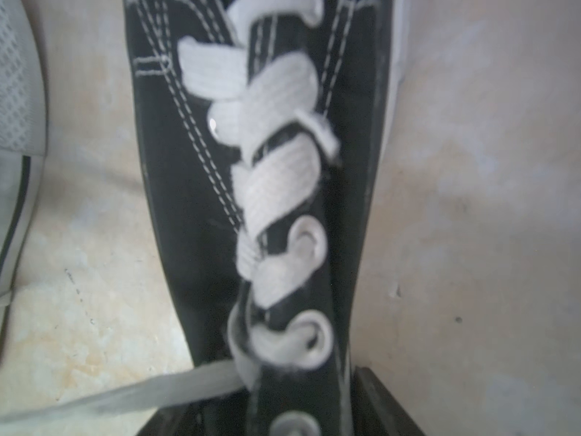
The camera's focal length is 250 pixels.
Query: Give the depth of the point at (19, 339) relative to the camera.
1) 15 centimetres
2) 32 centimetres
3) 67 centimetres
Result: 1) 15 centimetres
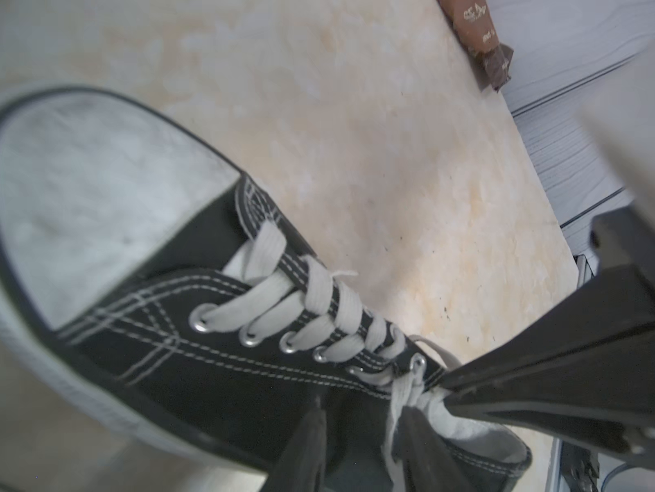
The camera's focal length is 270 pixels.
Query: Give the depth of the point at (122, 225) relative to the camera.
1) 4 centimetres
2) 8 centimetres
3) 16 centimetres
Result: 2) 8 centimetres
